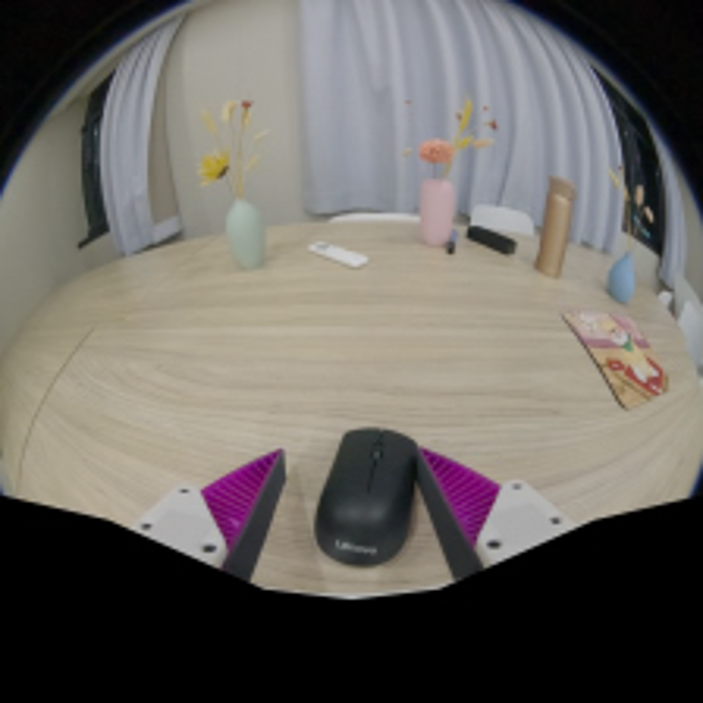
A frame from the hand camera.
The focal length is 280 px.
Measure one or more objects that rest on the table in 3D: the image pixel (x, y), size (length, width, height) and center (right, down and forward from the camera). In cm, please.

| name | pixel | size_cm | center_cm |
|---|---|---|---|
| black computer mouse | [365, 500] | [9.8, 5.7, 3.4] | [1.2, 9.5, 16.3] |

